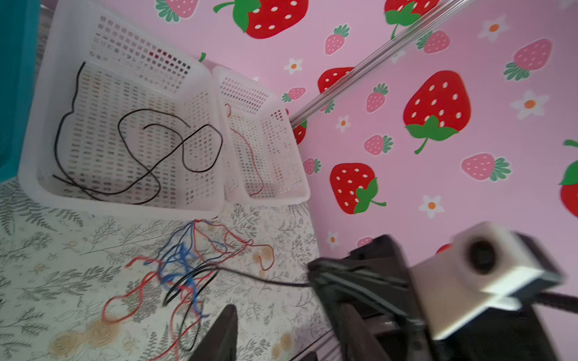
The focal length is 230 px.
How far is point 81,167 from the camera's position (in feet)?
1.254

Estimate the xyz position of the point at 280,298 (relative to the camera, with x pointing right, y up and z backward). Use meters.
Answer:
(-0.023, -0.289, -0.601)

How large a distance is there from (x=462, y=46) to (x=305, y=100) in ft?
1.633

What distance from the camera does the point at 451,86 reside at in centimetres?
64.2

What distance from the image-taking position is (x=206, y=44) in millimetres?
607

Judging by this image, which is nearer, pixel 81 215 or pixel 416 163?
pixel 81 215

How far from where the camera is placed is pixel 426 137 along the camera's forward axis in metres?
0.669

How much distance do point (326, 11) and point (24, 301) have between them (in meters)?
0.772

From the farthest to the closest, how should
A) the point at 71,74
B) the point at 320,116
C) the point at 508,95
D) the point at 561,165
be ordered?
the point at 320,116, the point at 508,95, the point at 561,165, the point at 71,74

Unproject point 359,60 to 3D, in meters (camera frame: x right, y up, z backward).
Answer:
(0.236, 0.379, -0.789)

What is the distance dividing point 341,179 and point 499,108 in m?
0.455

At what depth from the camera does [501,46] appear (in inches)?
22.81

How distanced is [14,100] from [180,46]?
0.390 m

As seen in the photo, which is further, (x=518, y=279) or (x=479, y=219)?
(x=479, y=219)

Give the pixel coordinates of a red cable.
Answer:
(252, 153)

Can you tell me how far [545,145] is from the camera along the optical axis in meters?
0.512

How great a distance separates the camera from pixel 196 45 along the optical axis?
0.603 metres

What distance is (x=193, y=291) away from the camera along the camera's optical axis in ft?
1.480
